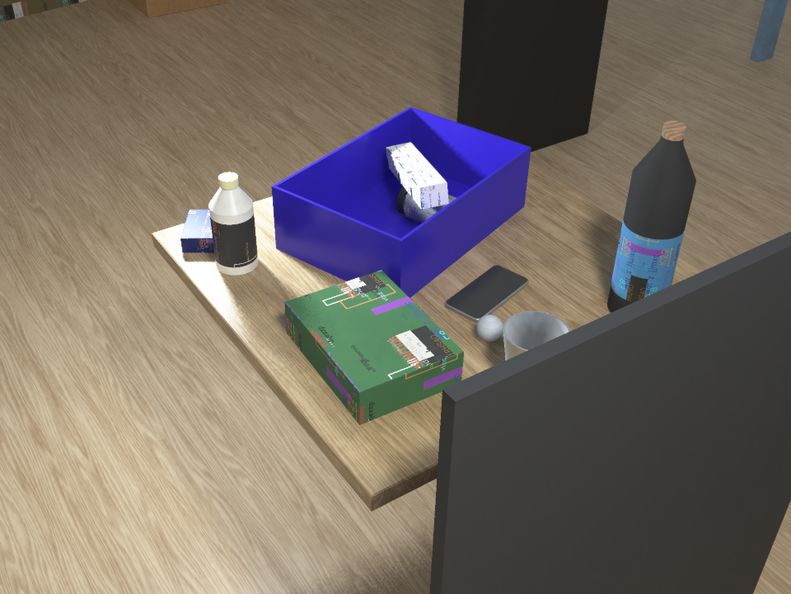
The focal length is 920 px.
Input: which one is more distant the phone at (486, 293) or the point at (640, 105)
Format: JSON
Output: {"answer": "point at (640, 105)"}
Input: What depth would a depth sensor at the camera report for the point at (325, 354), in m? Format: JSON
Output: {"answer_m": 1.25}
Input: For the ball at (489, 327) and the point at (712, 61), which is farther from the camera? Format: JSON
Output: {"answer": "point at (712, 61)"}
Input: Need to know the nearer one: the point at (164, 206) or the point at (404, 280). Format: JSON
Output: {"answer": "point at (404, 280)"}
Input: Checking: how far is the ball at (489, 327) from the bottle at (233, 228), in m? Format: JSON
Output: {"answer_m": 0.43}
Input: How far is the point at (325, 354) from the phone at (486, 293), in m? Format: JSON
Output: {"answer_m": 0.32}
